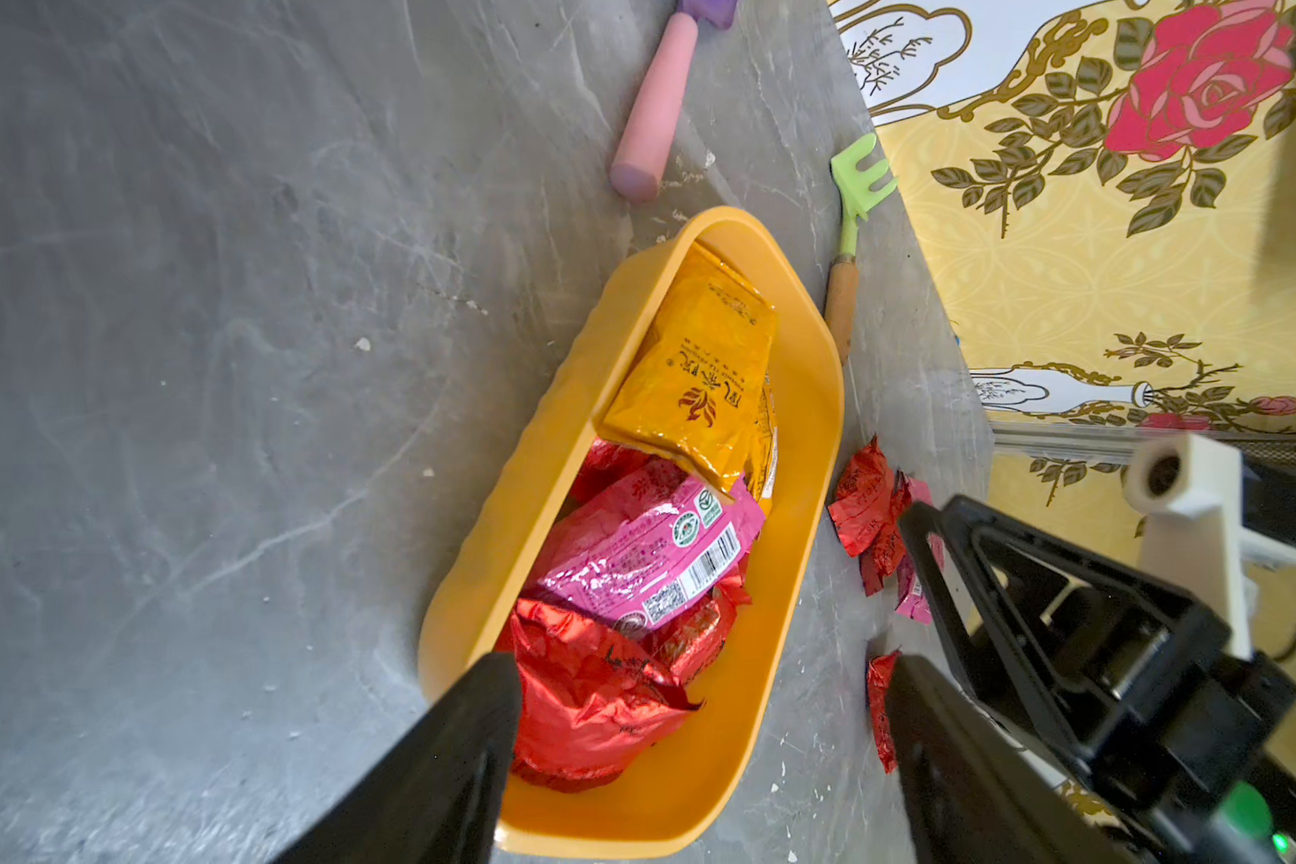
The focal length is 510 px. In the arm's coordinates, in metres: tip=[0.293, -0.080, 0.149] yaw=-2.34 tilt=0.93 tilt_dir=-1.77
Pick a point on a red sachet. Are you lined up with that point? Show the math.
Red sachet: at (607, 701)
Going straight down, the gripper lands at: (406, 534)
Offset right in the image ≈ 0.041 m
Offset up in the image ≈ -0.051 m
Image right, in the arm's axes = (cos(yaw), sin(yaw)) = (cos(-2.34), sin(-2.34)) = (-0.696, -0.718)
Image up, in the arm's axes = (-sin(yaw), cos(yaw)) = (0.718, -0.696)
Move = offset right × image right + offset up × image up = 0.041 × (-0.696, -0.718) + (-0.051) × (0.718, -0.696) = (-0.065, 0.006) m
New position = tip + move = (0.293, -0.080) + (-0.065, 0.006) = (0.228, -0.074) m
Distance to move = √((-0.065)² + 0.006²) = 0.065 m
Lined up (within 0.02 m)? 0.065 ≥ 0.02, so no
